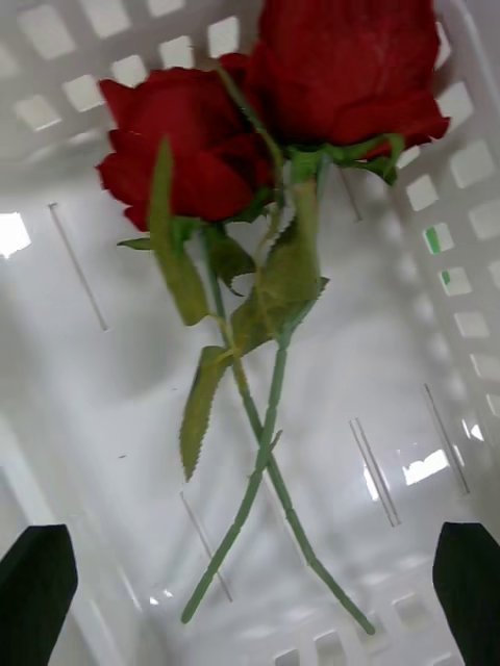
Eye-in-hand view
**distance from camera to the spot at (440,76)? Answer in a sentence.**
The spot at (440,76) sits 17.3 centimeters from the camera.

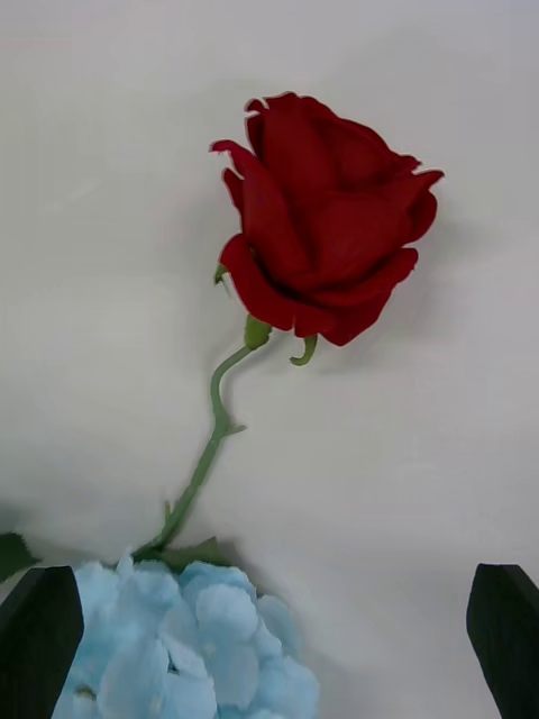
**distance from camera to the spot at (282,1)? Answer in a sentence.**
The spot at (282,1) sits 18.5 centimeters from the camera.

